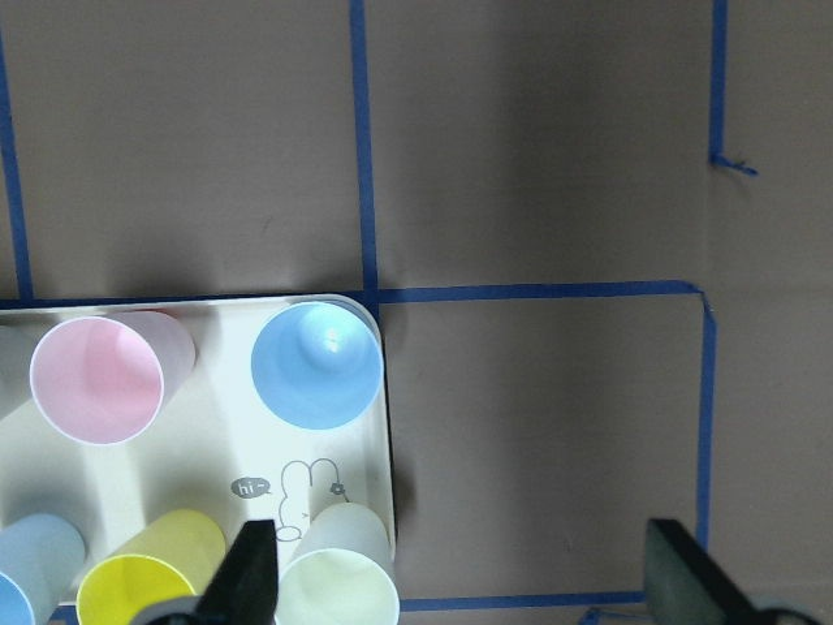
In the camera image, if the gripper moves a little to the right, is it moving away from or toward the pale cup near (337, 585)? -> Away from.
After giving the photo a quarter turn to the right, is the gripper above or below the blue cup near (318, 363)? -> Below.
